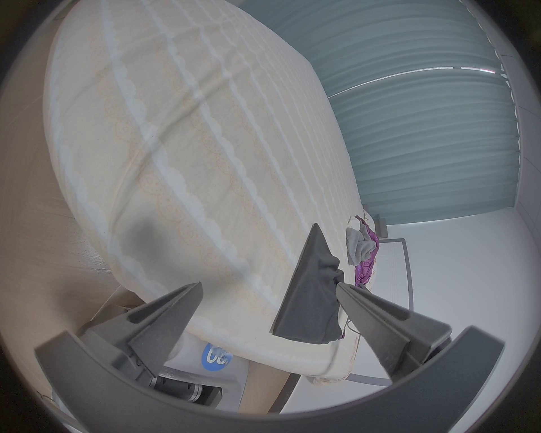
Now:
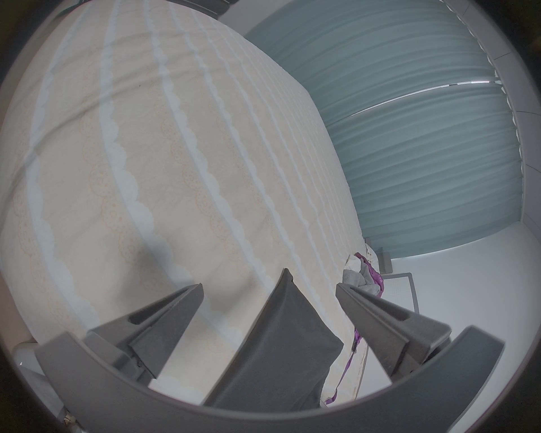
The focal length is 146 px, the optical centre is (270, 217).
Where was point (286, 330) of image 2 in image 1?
[319, 258]
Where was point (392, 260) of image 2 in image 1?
[388, 226]
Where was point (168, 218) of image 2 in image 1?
[262, 187]
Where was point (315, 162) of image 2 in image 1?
[324, 138]
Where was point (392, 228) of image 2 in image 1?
[389, 196]
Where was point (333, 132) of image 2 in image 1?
[334, 102]
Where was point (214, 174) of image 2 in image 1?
[276, 157]
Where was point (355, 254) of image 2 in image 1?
[355, 216]
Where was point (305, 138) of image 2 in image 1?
[315, 116]
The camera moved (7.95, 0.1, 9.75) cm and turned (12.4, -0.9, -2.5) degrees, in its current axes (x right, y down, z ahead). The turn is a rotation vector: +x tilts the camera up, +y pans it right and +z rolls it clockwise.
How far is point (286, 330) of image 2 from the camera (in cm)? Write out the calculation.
In image 1: (319, 258)
Lens distortion: too large to triangulate
Estimated depth ≈ 16.2 cm
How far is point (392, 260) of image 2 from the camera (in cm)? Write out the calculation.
In image 1: (388, 226)
Lens distortion: too large to triangulate
Estimated depth ≈ 141.9 cm
